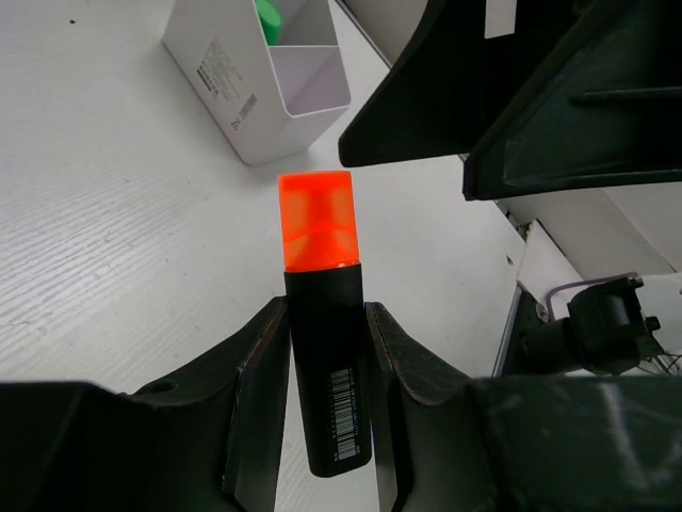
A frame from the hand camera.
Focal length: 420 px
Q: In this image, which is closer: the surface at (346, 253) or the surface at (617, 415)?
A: The surface at (617, 415)
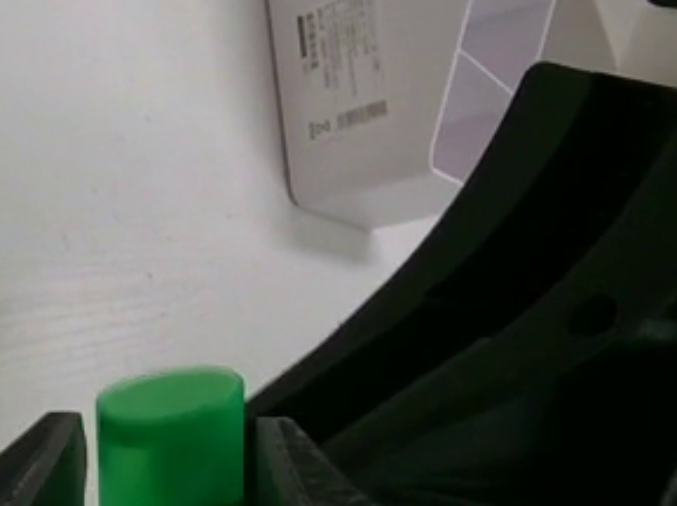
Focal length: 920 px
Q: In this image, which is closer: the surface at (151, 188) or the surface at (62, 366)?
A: The surface at (62, 366)
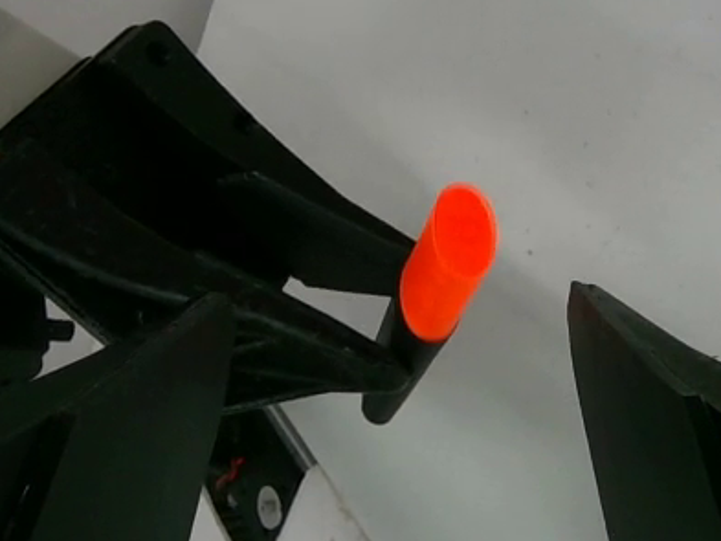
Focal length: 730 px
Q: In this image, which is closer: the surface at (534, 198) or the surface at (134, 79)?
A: The surface at (134, 79)
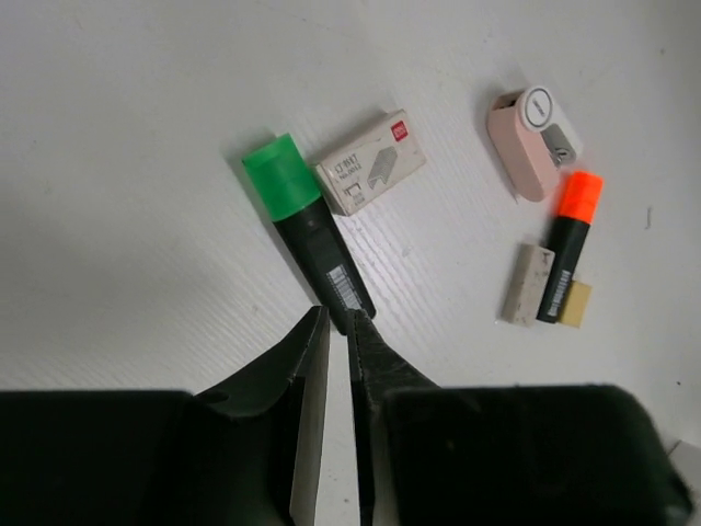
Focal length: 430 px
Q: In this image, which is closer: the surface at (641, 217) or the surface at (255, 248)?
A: The surface at (255, 248)
